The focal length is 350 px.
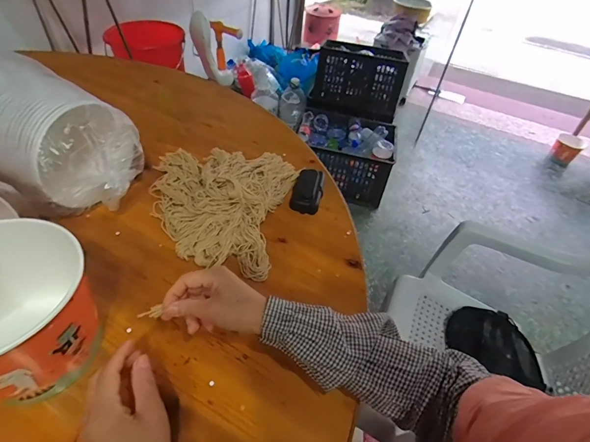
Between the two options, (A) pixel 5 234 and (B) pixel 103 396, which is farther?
(A) pixel 5 234

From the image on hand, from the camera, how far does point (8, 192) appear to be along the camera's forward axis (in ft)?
1.46

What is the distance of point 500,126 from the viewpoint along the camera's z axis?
2.43m

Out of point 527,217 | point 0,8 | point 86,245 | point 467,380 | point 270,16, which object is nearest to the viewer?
point 467,380

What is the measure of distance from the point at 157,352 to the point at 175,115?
556mm

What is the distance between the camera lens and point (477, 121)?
2.50 meters

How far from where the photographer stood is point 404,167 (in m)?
1.97

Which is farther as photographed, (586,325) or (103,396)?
(586,325)

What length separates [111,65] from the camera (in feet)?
2.96

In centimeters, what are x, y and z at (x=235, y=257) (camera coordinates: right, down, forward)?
(-8.9, 5.4, 53.2)

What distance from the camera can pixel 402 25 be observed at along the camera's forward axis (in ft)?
6.82

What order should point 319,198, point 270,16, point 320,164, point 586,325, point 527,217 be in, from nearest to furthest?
point 319,198
point 320,164
point 586,325
point 527,217
point 270,16

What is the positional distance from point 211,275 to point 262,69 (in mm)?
2000

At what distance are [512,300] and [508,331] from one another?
0.70 m

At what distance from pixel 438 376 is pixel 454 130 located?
237.1 cm

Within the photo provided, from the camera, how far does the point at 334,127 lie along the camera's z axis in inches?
70.65

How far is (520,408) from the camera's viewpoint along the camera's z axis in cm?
27.1

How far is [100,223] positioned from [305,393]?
1.326 ft

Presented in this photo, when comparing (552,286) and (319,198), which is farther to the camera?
(552,286)

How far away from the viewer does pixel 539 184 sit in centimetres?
206.0

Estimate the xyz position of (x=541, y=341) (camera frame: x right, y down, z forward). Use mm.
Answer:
(933, 456, 1334)

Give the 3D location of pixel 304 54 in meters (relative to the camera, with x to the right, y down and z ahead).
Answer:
(0.058, -1.061, 2.239)

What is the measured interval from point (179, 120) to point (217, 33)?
35.48 inches
